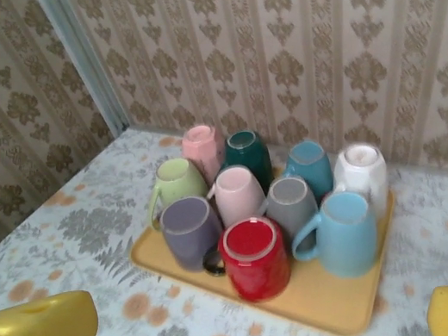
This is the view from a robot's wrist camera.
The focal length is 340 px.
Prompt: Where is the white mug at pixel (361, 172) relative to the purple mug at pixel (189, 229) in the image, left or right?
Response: Right

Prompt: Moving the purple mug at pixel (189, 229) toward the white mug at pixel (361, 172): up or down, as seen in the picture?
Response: Up

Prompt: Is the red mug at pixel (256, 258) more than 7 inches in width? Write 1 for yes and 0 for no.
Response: 0

